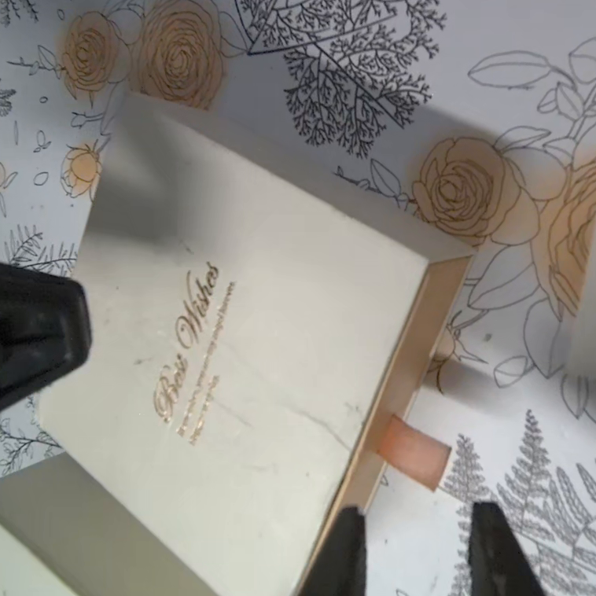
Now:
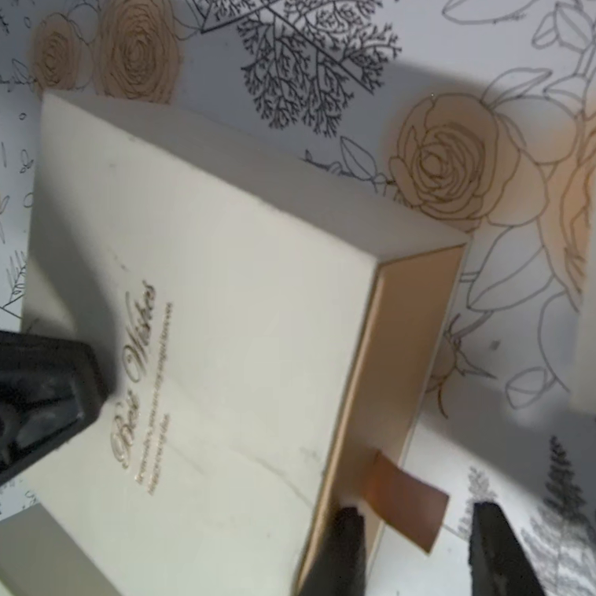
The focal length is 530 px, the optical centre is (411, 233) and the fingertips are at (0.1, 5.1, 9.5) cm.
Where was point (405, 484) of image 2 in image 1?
[415, 440]
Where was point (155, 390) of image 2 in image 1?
[206, 355]
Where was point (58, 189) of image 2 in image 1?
[124, 177]
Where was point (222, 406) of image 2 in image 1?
[273, 370]
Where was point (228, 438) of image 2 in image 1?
[276, 396]
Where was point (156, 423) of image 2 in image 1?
[203, 383]
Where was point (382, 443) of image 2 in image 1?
[396, 408]
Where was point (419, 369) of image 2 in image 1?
[427, 352]
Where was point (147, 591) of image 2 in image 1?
[184, 526]
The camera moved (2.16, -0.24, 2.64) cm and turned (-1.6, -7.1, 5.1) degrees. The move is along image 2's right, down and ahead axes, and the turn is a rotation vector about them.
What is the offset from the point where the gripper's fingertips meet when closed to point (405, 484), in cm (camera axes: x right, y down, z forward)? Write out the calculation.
In image 1: (415, 440)
Lens distortion: small
Without the rotation = (415, 440) rotated by (1.6, 7.1, -5.1) degrees = (498, 421)
Disparity in x = 498 - 405 = 93 px
Pixels from centre = 498 - 411 = 87 px
Depth = (focal length * move right - pixels from centre * move ahead) / disparity = (530 * 2.16 - 87 * 2.64) / 93 = (1144.8 - 229.68) / 93 = 915.12 / 93 = 9.8 cm
Right of the camera: about -0.1 cm
Down from the camera: about 4.3 cm
From the fingertips = (right, down, depth) - fingertips = (-0.1, 4.3, 9.8) - (0.1, 5.1, 9.5) = (-0.2, -0.8, 0.3) cm
Between the fingers? maybe
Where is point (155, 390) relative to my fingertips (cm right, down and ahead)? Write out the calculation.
In image 1: (206, 355)
Lens distortion: small
Without the rotation = (206, 355) rotated by (1.6, 7.1, -5.1) degrees = (290, 349)
Disparity in x = 290 - 155 = 135 px
Pixels from centre = 290 - 411 = -121 px
Depth = (focal length * move right - pixels from centre * move ahead) / disparity = (530 * 2.16 - (-121) * 2.64) / 135 = (1144.8 - (-319.44)) / 135 = 1464.24 / 135 = 10.8 cm
Right of the camera: about -5.2 cm
Down from the camera: about 3.0 cm
From the fingertips = (right, down, depth) - fingertips = (-5.2, 3.0, 10.8) - (0.1, 5.1, 9.5) = (-5.3, -2.1, 1.3) cm
Between the fingers? no
